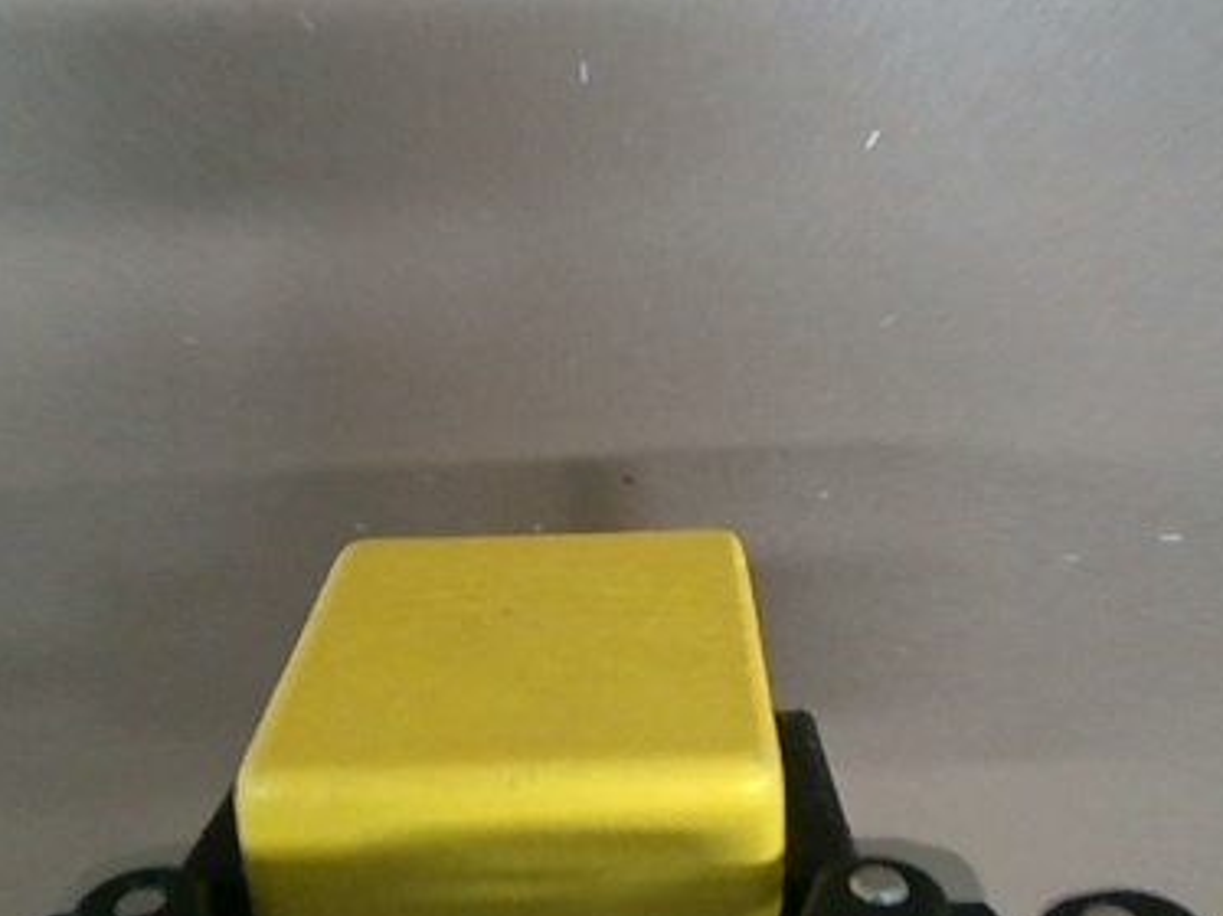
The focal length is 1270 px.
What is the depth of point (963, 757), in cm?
20.7
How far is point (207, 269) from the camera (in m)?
0.185
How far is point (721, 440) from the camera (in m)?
0.193
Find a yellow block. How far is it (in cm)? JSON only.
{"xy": [511, 793], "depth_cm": 11.7}
